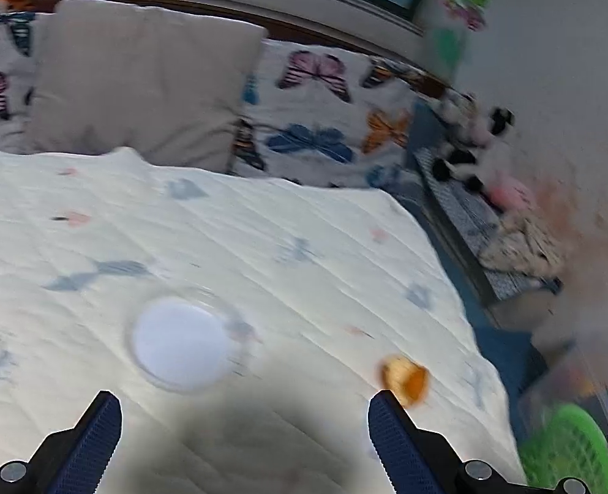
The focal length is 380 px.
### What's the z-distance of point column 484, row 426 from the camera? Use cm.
31.3 centimetres or so.

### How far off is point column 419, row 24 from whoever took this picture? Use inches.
Around 68.5 inches.

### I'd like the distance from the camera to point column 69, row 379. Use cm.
Around 20.7 centimetres.

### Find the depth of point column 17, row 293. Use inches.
Roughly 9.3 inches.

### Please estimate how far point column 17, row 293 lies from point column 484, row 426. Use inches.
Looks like 17.4 inches.

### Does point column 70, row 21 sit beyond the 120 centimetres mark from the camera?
No

